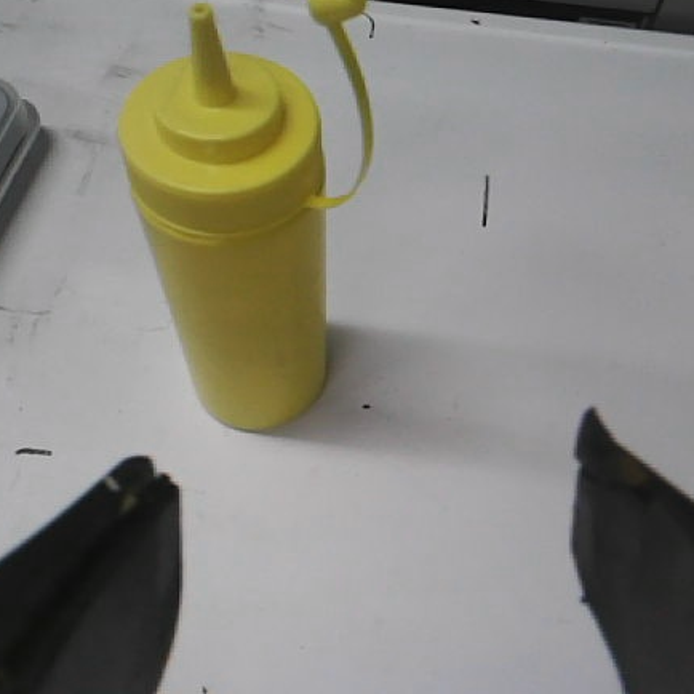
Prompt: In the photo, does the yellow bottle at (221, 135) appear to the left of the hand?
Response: yes

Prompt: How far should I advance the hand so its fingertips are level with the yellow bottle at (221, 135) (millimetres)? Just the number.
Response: 125

